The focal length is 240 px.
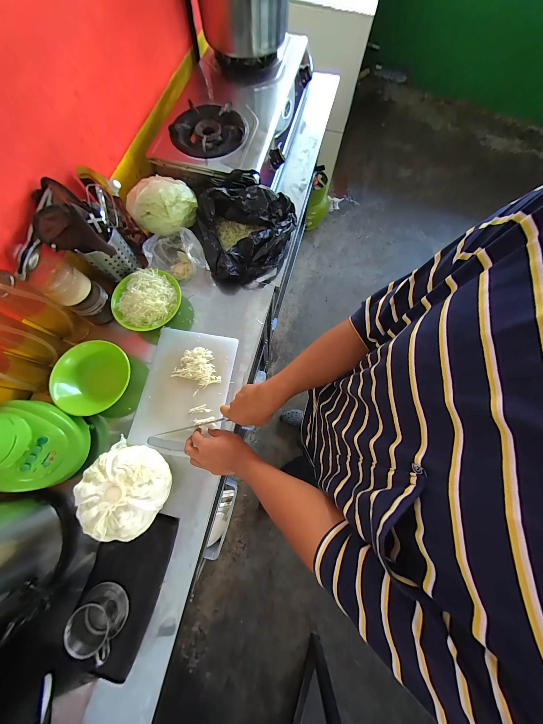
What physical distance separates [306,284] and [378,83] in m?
1.686

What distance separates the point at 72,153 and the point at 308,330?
117.9 centimetres

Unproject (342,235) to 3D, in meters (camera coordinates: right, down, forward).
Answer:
(0.498, -0.893, 1.675)

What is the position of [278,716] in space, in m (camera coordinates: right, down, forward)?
(0.029, 1.425, 0.956)

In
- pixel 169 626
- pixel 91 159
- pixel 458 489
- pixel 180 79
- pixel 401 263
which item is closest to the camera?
pixel 458 489

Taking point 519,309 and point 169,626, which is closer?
point 519,309

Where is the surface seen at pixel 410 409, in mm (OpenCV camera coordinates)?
(138, 47, 238)

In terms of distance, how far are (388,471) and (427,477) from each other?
4.8 cm

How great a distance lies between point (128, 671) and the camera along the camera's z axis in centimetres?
43.7

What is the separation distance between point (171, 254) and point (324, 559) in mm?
747

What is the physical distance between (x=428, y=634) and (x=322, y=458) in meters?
0.230

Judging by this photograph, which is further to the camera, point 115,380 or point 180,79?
point 180,79

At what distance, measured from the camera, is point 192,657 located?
1.025 metres

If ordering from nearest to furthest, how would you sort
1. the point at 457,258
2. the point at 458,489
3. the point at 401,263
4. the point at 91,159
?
the point at 458,489 < the point at 457,258 < the point at 91,159 < the point at 401,263

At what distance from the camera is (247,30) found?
2.250ft

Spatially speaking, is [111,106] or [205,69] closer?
[111,106]

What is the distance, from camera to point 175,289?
2.025 ft

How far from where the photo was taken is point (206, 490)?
546 millimetres

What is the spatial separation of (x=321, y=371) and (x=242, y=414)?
179 millimetres

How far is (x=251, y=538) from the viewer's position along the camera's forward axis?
118.0 cm

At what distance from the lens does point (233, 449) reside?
46.7 cm

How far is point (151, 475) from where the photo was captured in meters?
0.472

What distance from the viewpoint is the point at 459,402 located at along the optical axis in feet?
0.638
